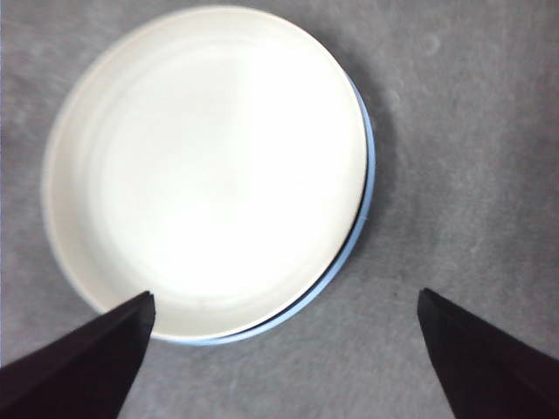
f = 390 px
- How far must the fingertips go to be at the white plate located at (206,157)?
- That's about 169 millimeters.
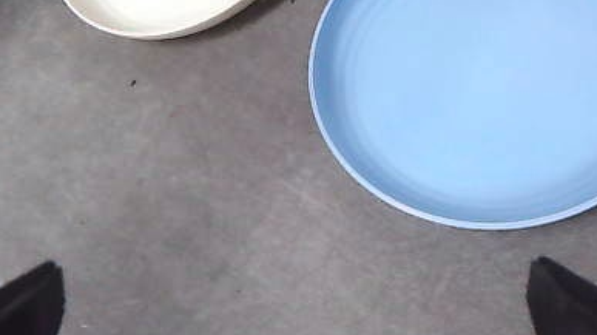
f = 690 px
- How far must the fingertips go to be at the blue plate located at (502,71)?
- That's about 294 millimeters.
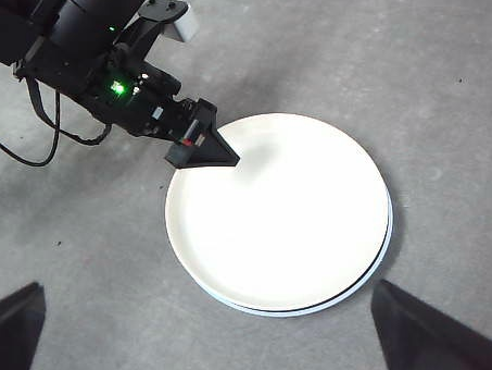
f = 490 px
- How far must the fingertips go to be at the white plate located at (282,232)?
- That's about 348 millimeters.
